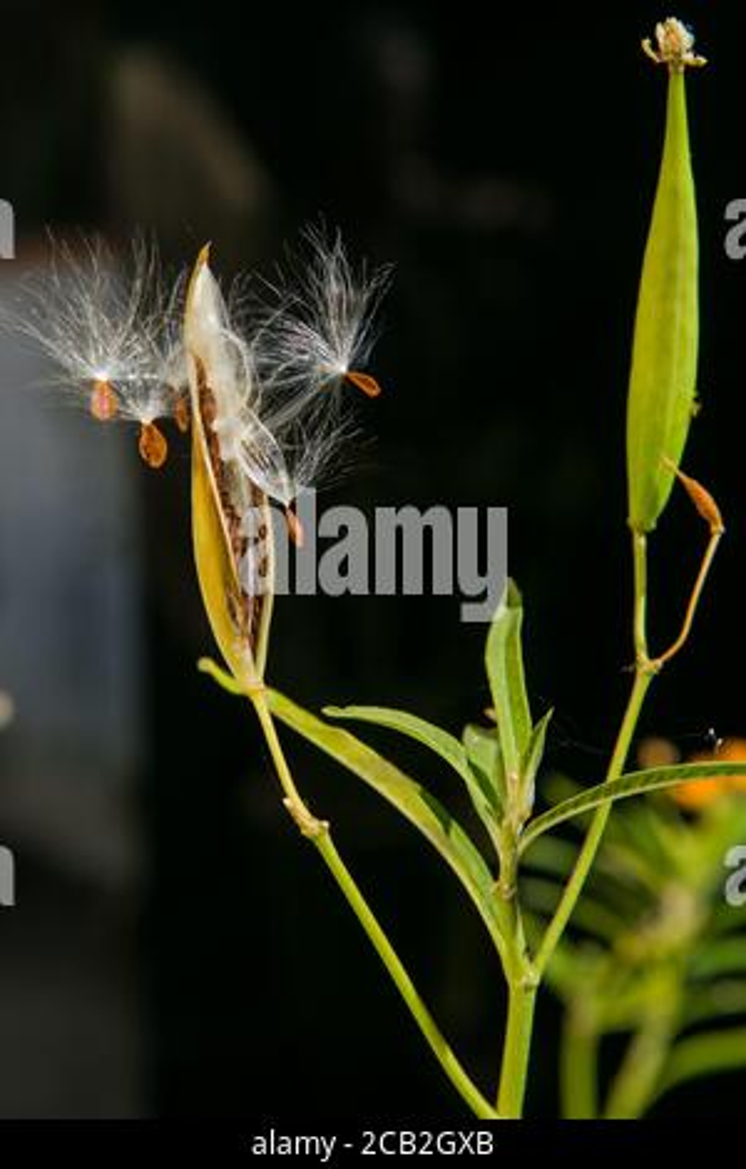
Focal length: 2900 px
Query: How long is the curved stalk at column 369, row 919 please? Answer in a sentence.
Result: Physically, the curved stalk at column 369, row 919 is about 72 millimetres in length.
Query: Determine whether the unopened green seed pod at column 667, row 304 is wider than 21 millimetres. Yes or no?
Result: No.
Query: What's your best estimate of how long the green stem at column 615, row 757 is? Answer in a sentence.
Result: The object referred to as the green stem at column 615, row 757 is roughly 66 millimetres long.
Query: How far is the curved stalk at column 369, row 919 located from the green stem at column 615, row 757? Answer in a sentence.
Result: The curved stalk at column 369, row 919 and the green stem at column 615, row 757 sit about 45 millimetres from each other.
